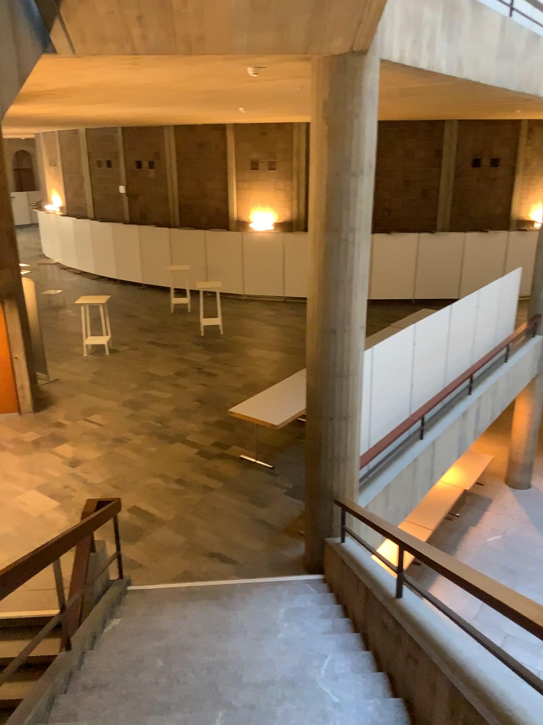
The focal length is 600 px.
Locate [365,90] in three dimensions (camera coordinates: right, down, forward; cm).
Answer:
(71, -199, 453)

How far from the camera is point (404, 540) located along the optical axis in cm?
328

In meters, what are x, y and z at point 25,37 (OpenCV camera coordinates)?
(-1.53, -1.99, 3.77)

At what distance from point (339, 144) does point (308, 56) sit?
67 cm

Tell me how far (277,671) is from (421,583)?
103 cm

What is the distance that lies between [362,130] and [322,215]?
712 mm

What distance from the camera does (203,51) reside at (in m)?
4.38

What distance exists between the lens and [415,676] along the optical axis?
2959 mm

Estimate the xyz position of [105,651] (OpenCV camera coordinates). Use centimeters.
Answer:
(-111, 199, 403)

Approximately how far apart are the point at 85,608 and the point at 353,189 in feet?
12.5

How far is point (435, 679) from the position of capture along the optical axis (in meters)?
2.73

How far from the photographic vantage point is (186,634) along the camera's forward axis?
4277 millimetres

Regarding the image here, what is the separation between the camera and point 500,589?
2174mm

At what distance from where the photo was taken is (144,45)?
4289mm

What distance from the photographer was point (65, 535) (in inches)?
135

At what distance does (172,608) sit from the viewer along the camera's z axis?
482cm
